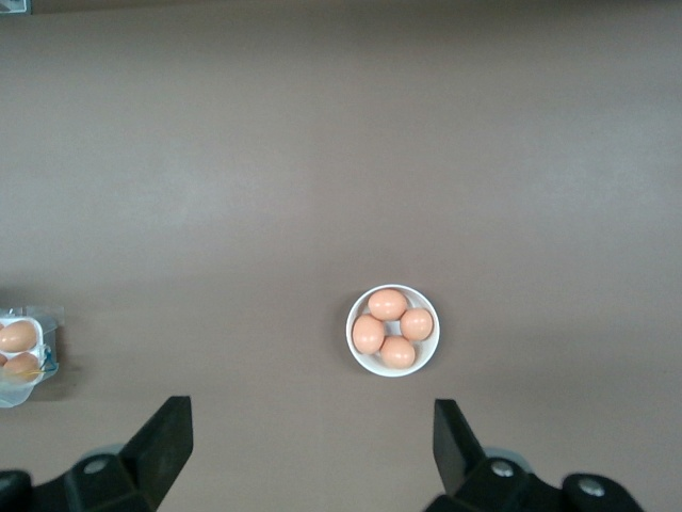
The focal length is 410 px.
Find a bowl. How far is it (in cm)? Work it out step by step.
Position in the image: (370, 362)
Endpoints: (359, 363), (425, 297)
Size in the image = sqrt((425 - 359)^2 + (363 - 297)^2) = 93 px
Real size: about 12.2 cm
Depth = focal length * real size / size in the image = 410 * 12.2 / 93 = 53.8 cm
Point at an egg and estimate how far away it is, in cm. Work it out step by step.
Position in the image: (387, 304)
Endpoints: (369, 304), (406, 304)
Size in the image = 406 - 369 = 37 px
Real size: about 4.9 cm
Depth = focal length * real size / size in the image = 410 * 4.9 / 37 = 54.3 cm
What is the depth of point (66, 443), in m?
0.613
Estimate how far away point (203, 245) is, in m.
0.589
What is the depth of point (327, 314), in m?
0.584
